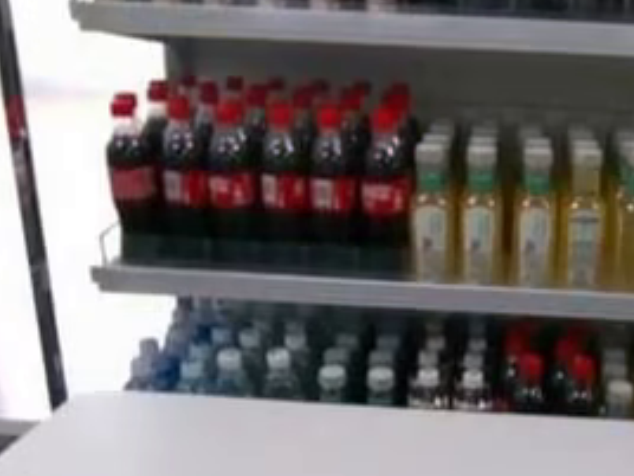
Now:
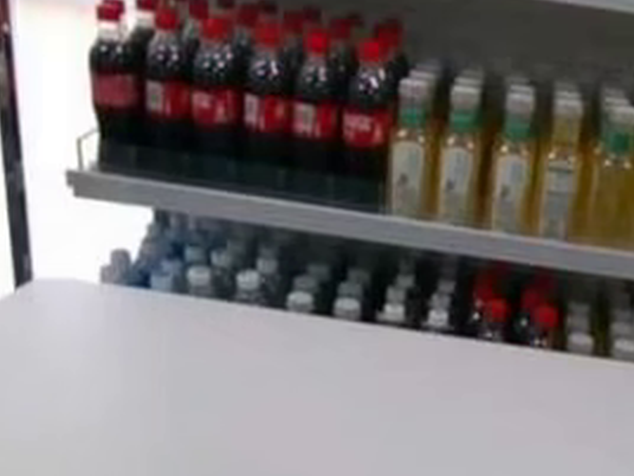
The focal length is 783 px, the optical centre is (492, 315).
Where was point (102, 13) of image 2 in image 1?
[116, 109]
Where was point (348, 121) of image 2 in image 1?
[367, 192]
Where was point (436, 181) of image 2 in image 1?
[460, 242]
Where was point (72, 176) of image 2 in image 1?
[96, 272]
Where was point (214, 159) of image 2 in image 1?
[236, 242]
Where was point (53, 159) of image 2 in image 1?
[73, 251]
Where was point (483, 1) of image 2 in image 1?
[488, 57]
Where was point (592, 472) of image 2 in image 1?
out of view
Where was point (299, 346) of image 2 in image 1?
[350, 439]
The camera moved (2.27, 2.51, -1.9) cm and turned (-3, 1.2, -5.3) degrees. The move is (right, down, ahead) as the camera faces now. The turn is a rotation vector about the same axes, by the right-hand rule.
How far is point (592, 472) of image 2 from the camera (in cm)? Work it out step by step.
Match in image 1: out of view, so can't triangulate
Depth: about 47.2 cm
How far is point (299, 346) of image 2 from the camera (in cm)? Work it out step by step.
Match in image 1: (350, 439)
Lens distortion: small
Corrected for the turn = (350, 439) rotated by (3, -1.2, 5.3) degrees = (325, 383)
Parallax in y = 383 - 346 = 37 px
Pixels from centre = 383 - 315 = 68 px
Depth = (focal length * move down - pixels from centre * move ahead) / parallax = (783 * 2.51 - 68 * (-1.9)) / 37 = (1965.33 - (-129.2)) / 37 = 2094.53 / 37 = 56.6 cm
